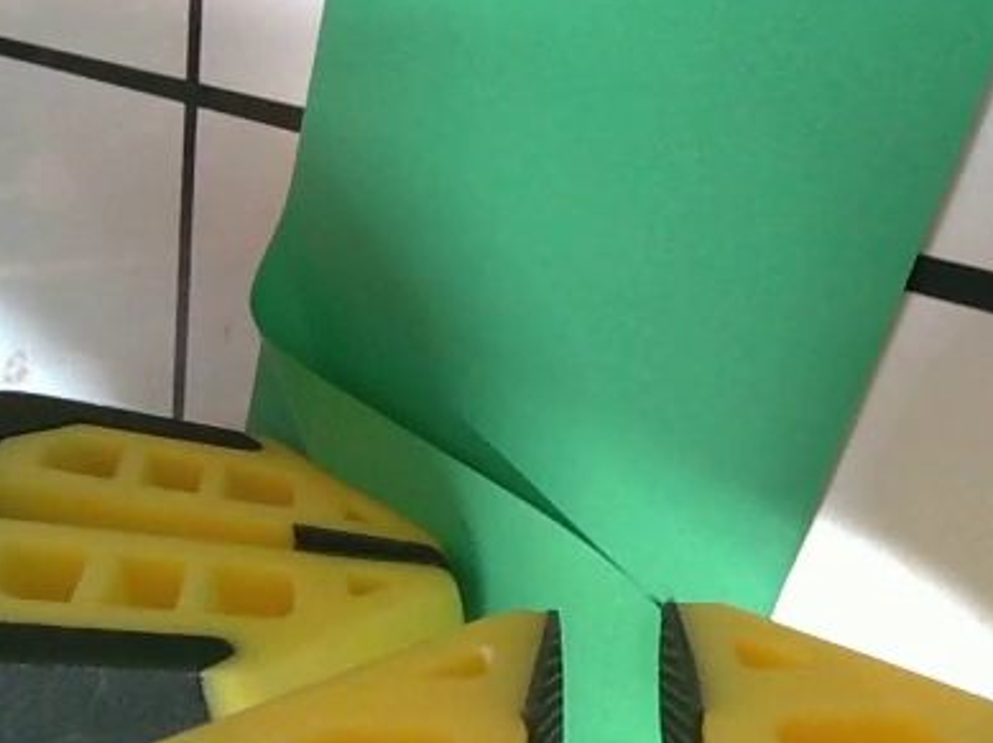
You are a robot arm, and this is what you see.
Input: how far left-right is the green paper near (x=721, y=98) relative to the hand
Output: 1.2cm to the right
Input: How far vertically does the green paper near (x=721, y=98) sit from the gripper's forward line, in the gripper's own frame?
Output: 4.2cm up
